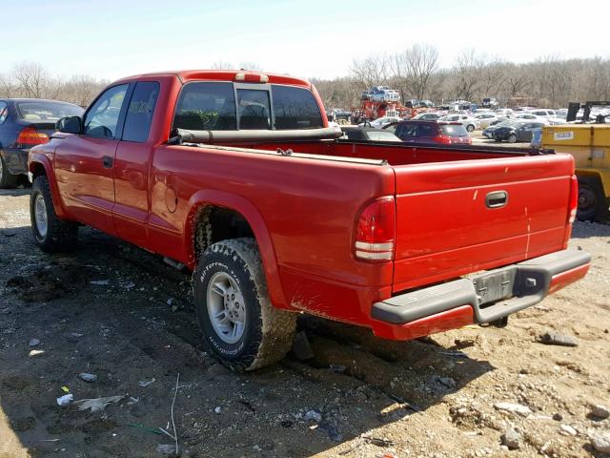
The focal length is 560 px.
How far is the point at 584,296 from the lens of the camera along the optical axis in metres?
5.39

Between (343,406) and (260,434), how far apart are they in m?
0.55

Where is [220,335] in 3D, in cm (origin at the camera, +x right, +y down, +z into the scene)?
(-59, 74, 388)

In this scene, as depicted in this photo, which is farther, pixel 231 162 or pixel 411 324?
pixel 231 162

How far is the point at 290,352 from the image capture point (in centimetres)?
413

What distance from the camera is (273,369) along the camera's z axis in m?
3.86

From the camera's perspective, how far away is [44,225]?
21.9 ft

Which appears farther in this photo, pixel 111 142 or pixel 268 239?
pixel 111 142

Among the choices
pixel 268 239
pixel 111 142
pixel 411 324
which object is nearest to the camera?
pixel 411 324

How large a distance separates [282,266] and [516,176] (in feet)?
4.95

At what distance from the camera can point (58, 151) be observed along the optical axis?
597cm

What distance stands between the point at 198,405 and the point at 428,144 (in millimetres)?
2840

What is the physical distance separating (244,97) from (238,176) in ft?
5.55

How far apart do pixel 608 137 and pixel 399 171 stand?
728 centimetres

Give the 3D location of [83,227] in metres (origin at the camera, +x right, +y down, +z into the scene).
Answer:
(-3.26, -0.02, 8.16)

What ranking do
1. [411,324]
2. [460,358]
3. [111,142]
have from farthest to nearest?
[111,142], [460,358], [411,324]

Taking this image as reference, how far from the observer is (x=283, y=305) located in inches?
131

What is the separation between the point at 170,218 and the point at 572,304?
3.71 m

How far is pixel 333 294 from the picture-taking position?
9.86ft

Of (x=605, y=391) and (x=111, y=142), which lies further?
(x=111, y=142)

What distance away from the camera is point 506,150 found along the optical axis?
13.4 ft

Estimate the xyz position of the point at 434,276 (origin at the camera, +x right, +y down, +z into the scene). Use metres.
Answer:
(0.71, 0.26, 3.06)

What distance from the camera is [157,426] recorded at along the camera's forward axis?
10.6 ft
